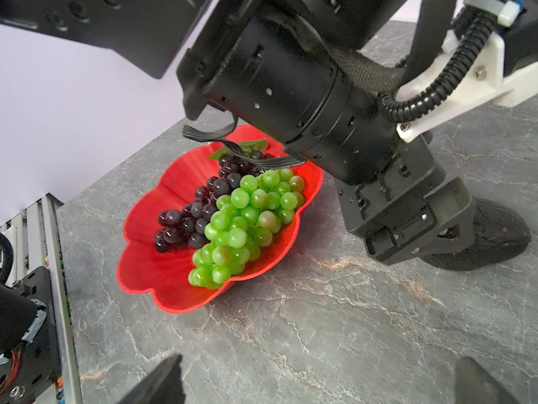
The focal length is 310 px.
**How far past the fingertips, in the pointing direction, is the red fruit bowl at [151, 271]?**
21.4 centimeters

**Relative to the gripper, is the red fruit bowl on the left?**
yes

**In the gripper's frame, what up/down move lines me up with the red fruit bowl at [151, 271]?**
13.9 centimeters down

